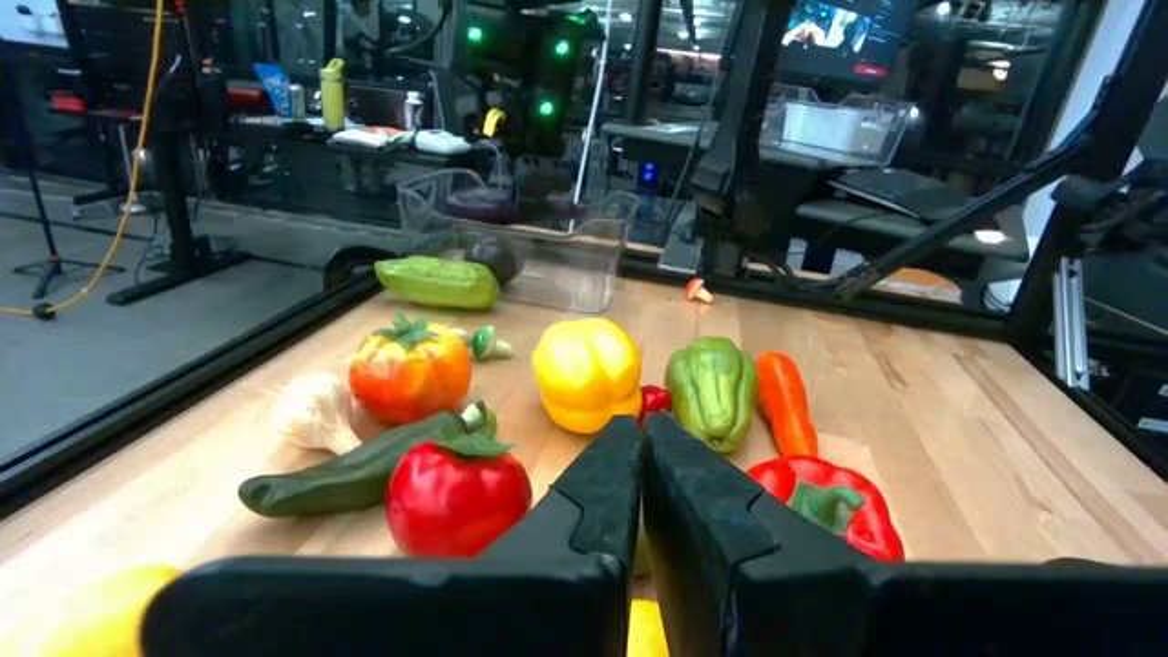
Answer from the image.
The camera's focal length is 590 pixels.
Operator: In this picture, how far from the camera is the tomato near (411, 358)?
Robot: 39.1 cm or so.
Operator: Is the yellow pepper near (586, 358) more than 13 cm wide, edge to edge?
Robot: no
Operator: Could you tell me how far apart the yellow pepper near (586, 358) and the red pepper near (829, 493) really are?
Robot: Somewhere around 18.8 cm.
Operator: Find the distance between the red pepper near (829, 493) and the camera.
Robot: About 26.6 cm.
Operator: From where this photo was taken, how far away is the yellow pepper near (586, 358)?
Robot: Roughly 40.8 cm from the viewpoint.
